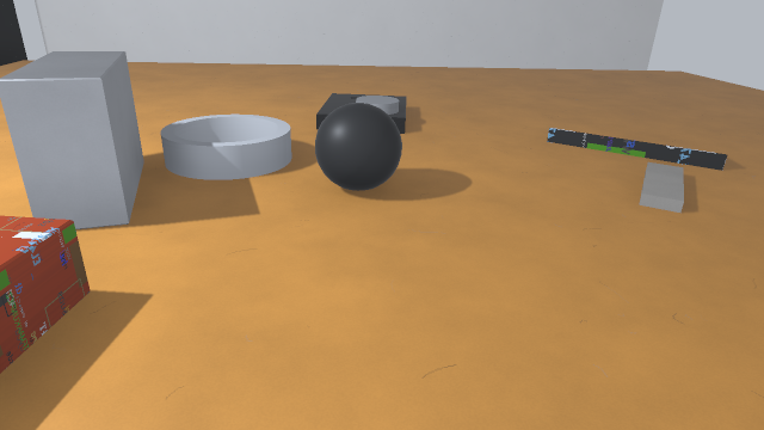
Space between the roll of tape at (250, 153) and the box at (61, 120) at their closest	0.015 m
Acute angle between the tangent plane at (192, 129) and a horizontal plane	90°
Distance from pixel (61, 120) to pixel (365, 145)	0.157 m
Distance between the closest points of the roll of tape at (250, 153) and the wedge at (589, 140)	0.233 m
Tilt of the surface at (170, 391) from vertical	90°
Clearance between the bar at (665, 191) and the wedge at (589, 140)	0.040 m
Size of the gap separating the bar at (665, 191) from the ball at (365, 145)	0.157 m
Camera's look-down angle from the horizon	24°
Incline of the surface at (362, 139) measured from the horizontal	64°
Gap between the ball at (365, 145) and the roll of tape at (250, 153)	0.039 m
